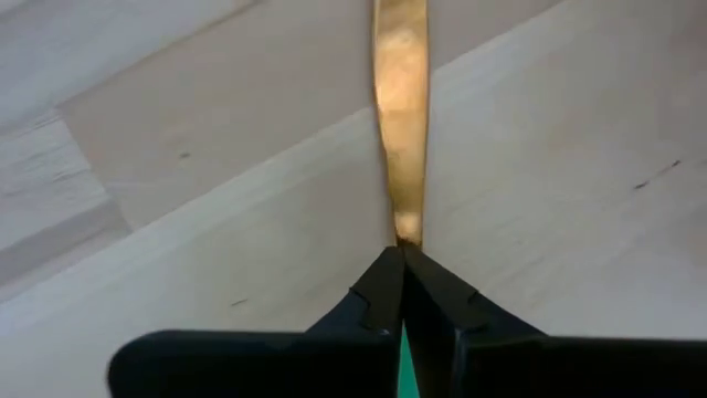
The distance from the camera to the knife near <400, 123> is 122 millimetres.
From the viewpoint of this photo, the point at <252, 281> is 123 millimetres away.
The point at <323, 285> has a depth from the camera of 125 millimetres.
The range from the camera to the point at <254, 72> is 121 millimetres.
Measured from the camera, the point at <129, 278> is 118 millimetres away.
Relative to the camera, the point at <150, 305> sits at a depth of 119 millimetres.
In this image, the depth of the point at <187, 312> is roughly 121 millimetres.
Seen from the camera, the point at <75, 295> lies at a depth of 117 millimetres.
